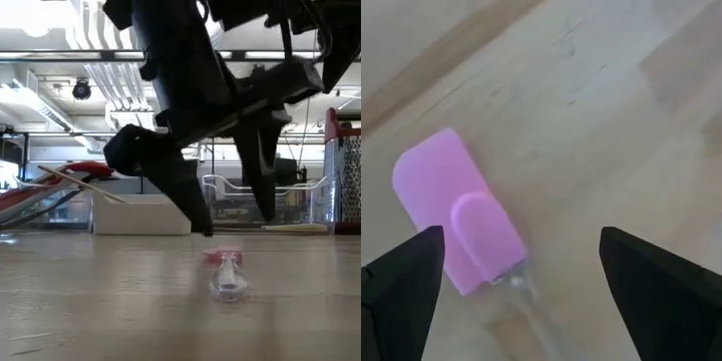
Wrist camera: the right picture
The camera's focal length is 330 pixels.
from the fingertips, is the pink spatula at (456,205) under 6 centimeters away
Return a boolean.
true
